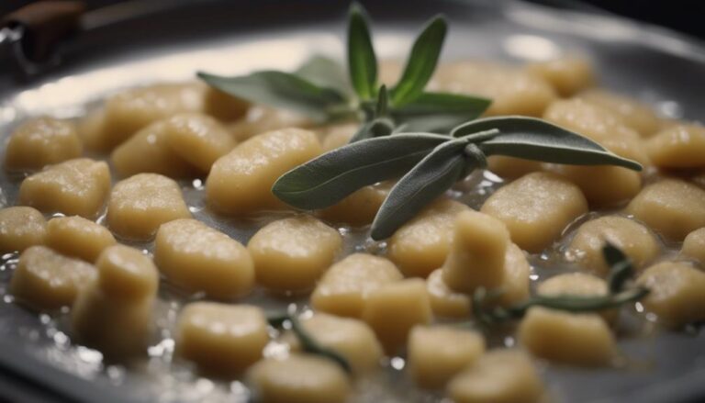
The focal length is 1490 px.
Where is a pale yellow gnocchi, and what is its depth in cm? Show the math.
Position in the image: (258, 170)
Edge pixels: (209, 204), (312, 132)
Apparent size = sqrt((312 - 209)^2 + (204 - 132)^2) = 126 px
Real size ≈ 3.0 cm
Distance from the camera = focal length * real size / apparent size = 1490 * 3.0 / 126 = 35.5 cm
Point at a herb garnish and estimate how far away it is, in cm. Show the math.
Position in the image: (431, 163)
Edge pixels: (272, 191), (638, 163)
Apparent size = sqrt((638 - 272)^2 + (191 - 163)^2) = 367 px
Real size ≈ 8.5 cm
Distance from the camera = focal length * real size / apparent size = 1490 * 8.5 / 367 = 34.5 cm
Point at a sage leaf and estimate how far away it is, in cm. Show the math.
Position in the image: (541, 142)
Edge pixels: (456, 128), (640, 166)
Apparent size = sqrt((640 - 456)^2 + (166 - 128)^2) = 188 px
Real size ≈ 4.4 cm
Distance from the camera = focal length * real size / apparent size = 1490 * 4.4 / 188 = 34.9 cm
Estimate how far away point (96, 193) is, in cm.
35.5
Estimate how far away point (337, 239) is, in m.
0.341
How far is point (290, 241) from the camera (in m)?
0.333
